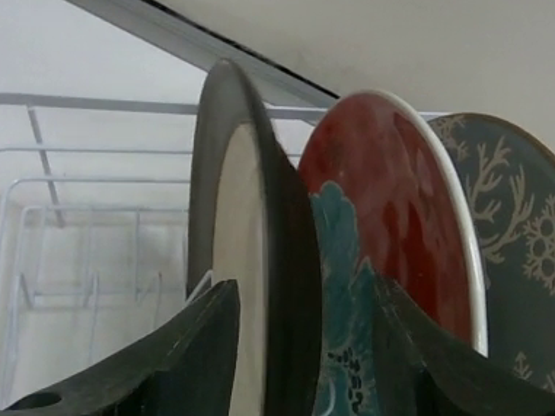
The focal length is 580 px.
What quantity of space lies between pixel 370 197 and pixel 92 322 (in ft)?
0.676

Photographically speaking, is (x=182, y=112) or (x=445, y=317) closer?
(x=445, y=317)

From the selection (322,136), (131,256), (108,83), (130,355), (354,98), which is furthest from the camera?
(108,83)

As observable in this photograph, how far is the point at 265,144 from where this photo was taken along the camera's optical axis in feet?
0.602

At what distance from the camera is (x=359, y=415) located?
0.930 ft

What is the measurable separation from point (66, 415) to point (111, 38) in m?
0.490

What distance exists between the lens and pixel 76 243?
40.6cm

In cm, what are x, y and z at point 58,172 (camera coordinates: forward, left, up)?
(43.3, 15.8, 2.6)

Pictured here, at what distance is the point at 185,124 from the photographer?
47.8cm

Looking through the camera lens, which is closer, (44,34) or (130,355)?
(130,355)

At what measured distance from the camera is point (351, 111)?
0.944ft

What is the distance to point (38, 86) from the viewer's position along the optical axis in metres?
0.469

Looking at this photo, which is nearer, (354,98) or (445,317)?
(445,317)

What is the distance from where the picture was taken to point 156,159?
45.6cm

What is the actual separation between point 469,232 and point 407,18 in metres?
0.292

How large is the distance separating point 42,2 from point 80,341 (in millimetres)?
310

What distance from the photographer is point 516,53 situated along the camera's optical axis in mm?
414

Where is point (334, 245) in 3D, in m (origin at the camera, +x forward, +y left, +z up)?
(0.318, -0.032, -0.021)

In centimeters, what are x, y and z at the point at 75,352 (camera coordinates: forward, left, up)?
(36.8, 12.6, -9.1)

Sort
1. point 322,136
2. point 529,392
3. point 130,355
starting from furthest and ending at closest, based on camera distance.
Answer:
point 322,136
point 130,355
point 529,392

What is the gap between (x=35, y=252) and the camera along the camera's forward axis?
398 mm

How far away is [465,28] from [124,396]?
41.0 centimetres
